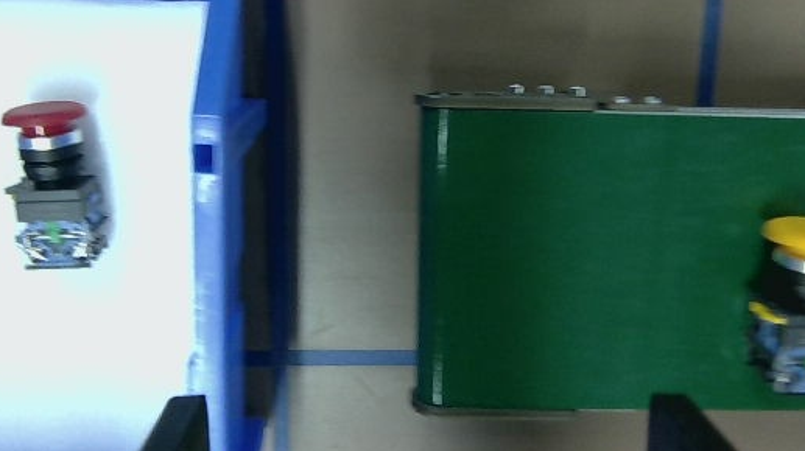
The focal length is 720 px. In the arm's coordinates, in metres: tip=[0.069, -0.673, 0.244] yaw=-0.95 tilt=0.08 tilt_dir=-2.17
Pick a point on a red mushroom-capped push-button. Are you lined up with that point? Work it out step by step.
Red mushroom-capped push-button: pixel (44, 117)
Spot straight below the gripper: (389, 174)
Error right in the image ≈ -0.169 m
Error up in the image ≈ 0.039 m
Image right, in the arm's axes = (cos(yaw), sin(yaw)) = (cos(-0.95), sin(-0.95)) = (0.582, -0.813)
Image up, in the arm's axes = (-sin(yaw), cos(yaw)) = (0.813, 0.582)
Move = error right × image right + error up × image up = -0.169 × (0.582, -0.813) + 0.039 × (0.813, 0.582) = (-0.067, 0.160) m
New position = tip + move = (0.069, -0.673) + (-0.067, 0.160) = (0.002, -0.513) m
Distance to move = √((-0.067)² + 0.160²) = 0.173 m
Lined up (within 0.02 m)? 0.173 ≥ 0.02, so no
